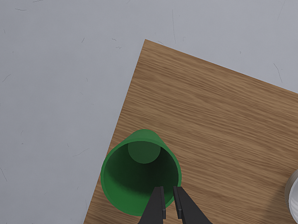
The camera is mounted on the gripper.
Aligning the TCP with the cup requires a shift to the left.
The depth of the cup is 11 inches.
